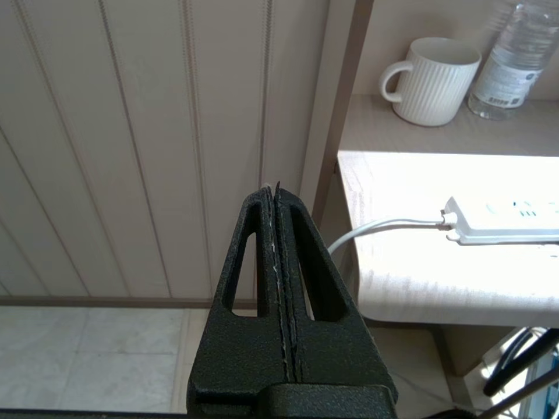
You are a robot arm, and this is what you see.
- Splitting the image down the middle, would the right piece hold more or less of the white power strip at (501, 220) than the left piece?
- More.
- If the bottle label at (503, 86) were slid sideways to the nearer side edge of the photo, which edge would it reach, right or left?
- Right.
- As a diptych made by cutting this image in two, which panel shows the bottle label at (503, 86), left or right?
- Right.
